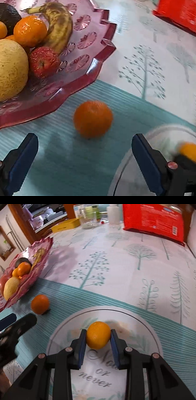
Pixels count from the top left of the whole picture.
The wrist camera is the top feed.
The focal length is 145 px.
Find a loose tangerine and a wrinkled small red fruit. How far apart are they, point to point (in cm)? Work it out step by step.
Loose tangerine: at (92, 119), depth ~ 13.4 cm
Wrinkled small red fruit: at (44, 62), depth ~ 13.6 cm
Difference across the image ~ 7.3 cm
Depth difference = 13.6 - 13.4 = 0.2 cm
Distance = sqrt(difference across the image**2 + depth difference**2) = sqrt(7.3**2 + 0.2**2) = 7.3 cm
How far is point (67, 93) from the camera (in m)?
0.101
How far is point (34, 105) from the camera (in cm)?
9.1
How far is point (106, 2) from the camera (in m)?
0.333
